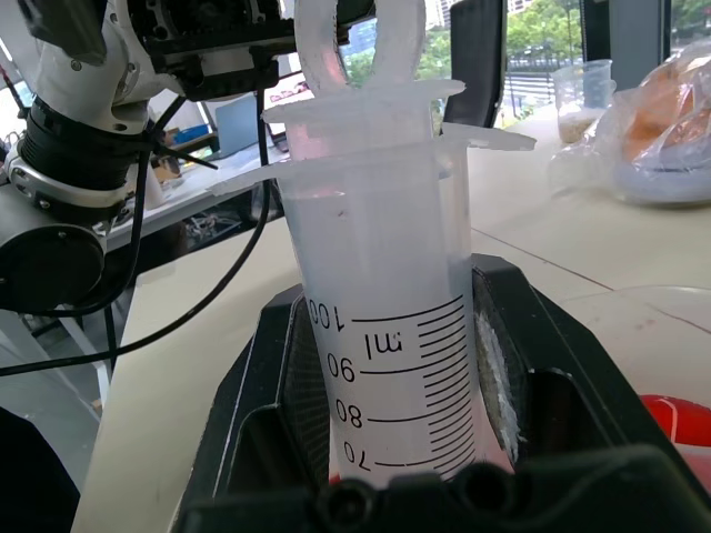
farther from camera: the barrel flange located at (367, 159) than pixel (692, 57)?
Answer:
No.
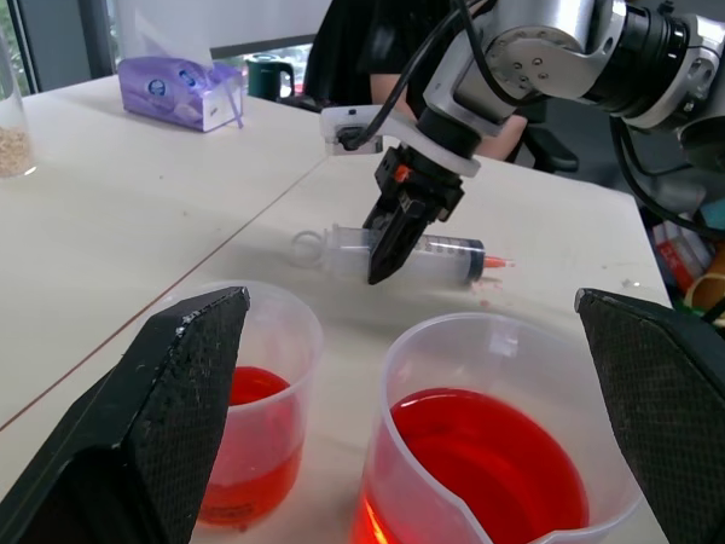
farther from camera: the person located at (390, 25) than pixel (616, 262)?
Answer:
Yes.
